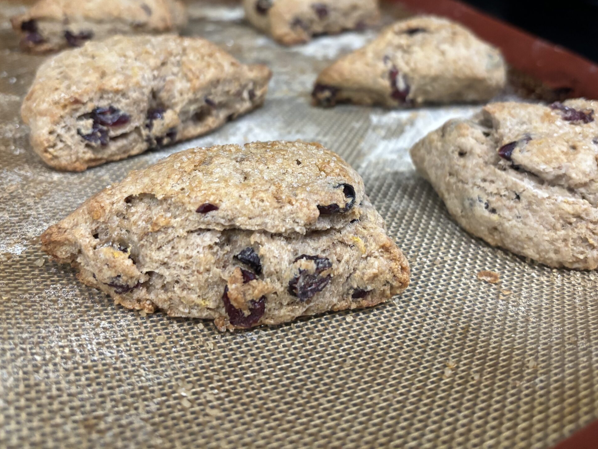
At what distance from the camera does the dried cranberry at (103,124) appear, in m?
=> 0.258 m.
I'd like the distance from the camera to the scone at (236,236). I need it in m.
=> 0.210 m.
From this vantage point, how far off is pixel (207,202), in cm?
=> 20.8 cm.
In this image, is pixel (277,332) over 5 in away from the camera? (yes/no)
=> Yes.
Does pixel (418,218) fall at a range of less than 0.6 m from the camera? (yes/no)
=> Yes.
